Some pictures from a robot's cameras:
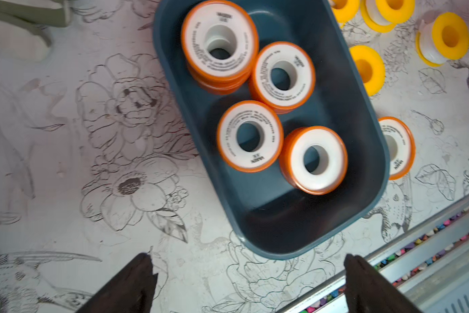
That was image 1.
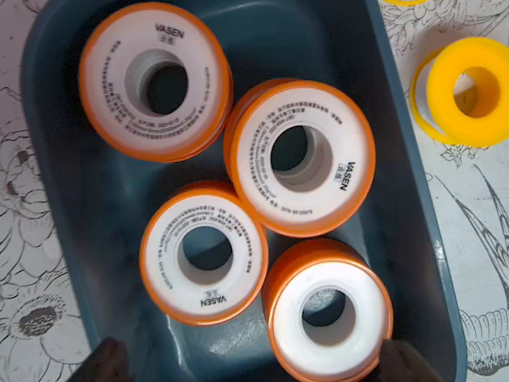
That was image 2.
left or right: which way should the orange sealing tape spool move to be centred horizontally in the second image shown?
right
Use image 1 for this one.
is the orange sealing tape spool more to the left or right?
right
